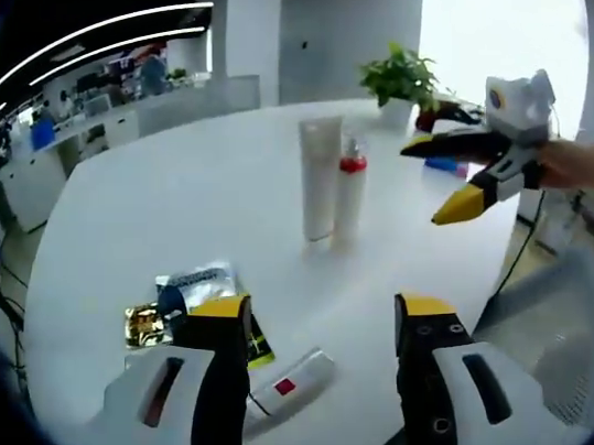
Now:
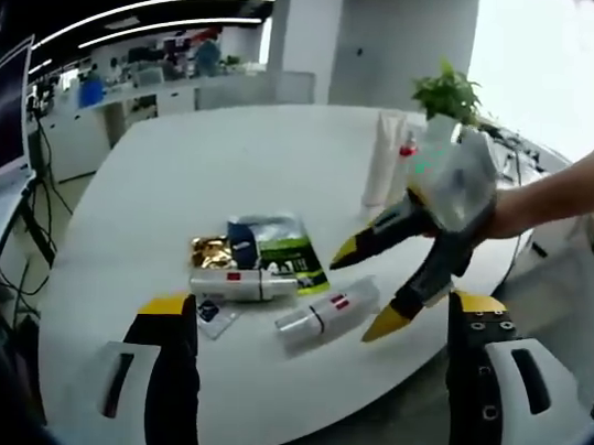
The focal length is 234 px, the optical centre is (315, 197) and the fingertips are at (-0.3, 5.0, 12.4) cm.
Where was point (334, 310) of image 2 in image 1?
[278, 395]
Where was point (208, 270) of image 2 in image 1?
[143, 349]
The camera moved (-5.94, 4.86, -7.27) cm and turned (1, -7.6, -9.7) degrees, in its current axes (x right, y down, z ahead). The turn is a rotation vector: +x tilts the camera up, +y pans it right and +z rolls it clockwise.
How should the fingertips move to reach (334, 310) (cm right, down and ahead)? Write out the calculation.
Same point in image 1: (278, 395)
Lens distortion: too large to triangulate
Depth: about 21.6 cm
Right of the camera: about 1.9 cm
Down from the camera: about 11.4 cm
Offset = (right, down, depth) - fingertips = (1.9, 11.4, 21.6) - (-0.3, 5.0, 12.4) = (2.2, 6.4, 9.2) cm
Between the fingers? no
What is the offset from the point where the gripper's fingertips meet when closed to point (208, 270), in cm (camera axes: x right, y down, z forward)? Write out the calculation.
Same point in image 1: (143, 349)
Lens distortion: too large to triangulate
Depth: about 23.0 cm
Right of the camera: about -11.8 cm
Down from the camera: about 8.1 cm
Offset = (right, down, depth) - fingertips = (-11.8, 8.1, 23.0) - (-0.3, 5.0, 12.4) = (-11.5, 3.1, 10.6) cm
Between the fingers? no
